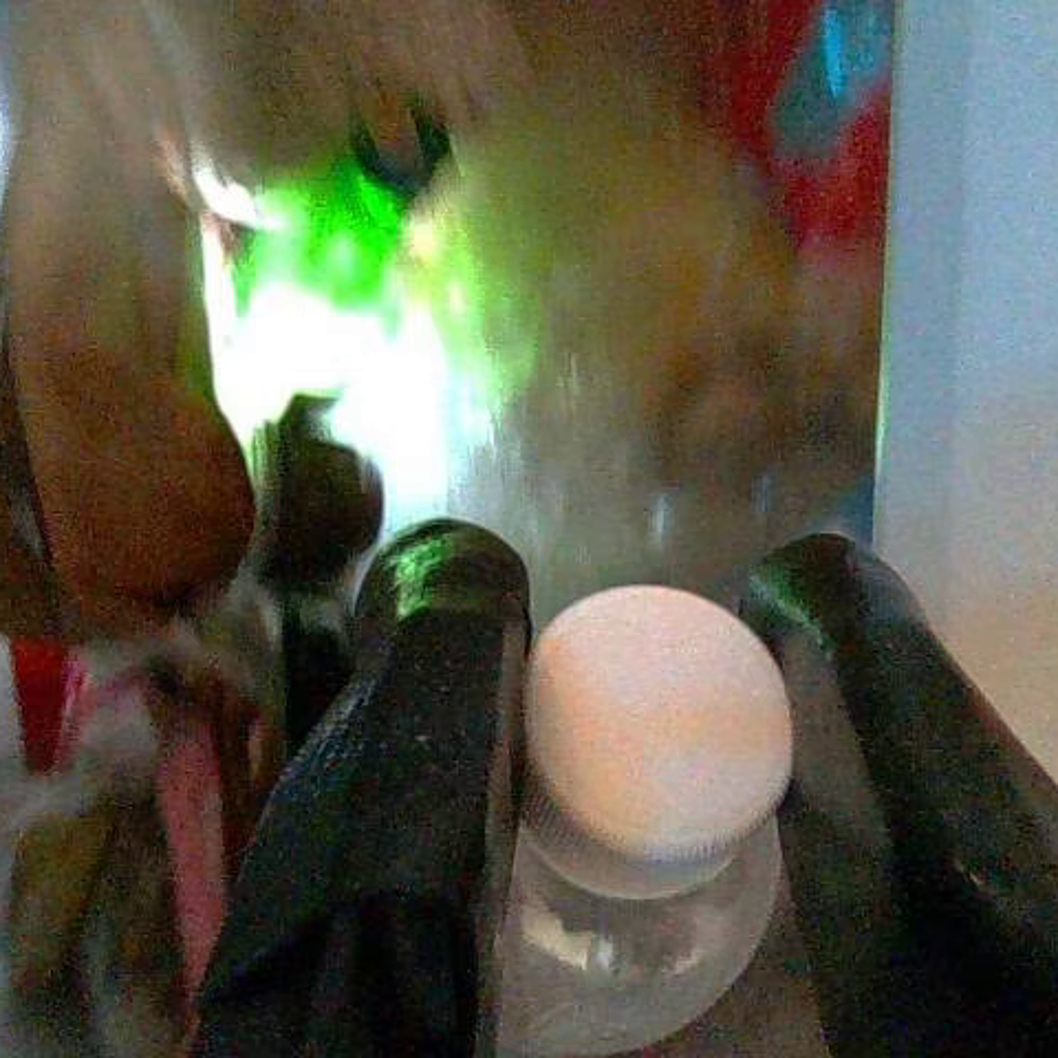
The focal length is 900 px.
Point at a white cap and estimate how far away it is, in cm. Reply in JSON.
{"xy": [657, 728], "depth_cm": 7.8}
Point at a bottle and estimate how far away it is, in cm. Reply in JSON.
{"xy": [644, 887], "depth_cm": 8.1}
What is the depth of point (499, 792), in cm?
6.5
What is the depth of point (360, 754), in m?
0.064
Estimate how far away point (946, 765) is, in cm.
6.2
